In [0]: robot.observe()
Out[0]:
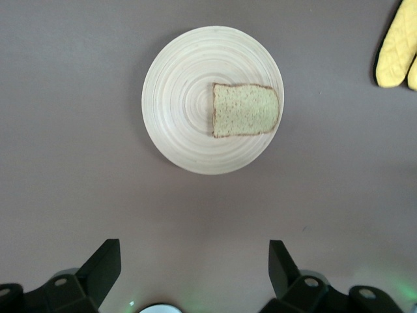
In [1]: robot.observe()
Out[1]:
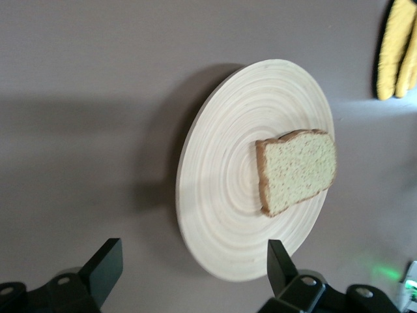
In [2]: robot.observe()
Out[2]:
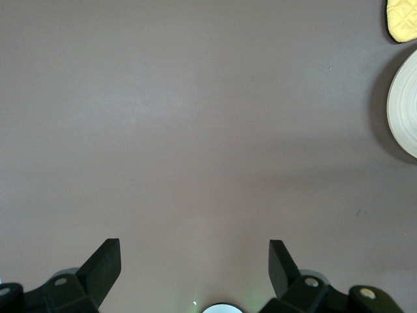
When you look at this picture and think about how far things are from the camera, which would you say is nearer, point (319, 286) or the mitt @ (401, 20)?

point (319, 286)

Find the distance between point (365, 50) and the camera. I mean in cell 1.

~542 millimeters

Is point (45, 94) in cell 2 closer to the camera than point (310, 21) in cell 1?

no

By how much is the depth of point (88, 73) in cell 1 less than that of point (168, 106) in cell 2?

410 millimeters

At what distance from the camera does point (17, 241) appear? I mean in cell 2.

~723 millimeters

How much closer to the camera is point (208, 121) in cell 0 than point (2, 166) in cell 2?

125 millimeters

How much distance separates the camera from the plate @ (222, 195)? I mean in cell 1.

~328 millimeters

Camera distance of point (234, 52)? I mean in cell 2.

~611 millimeters

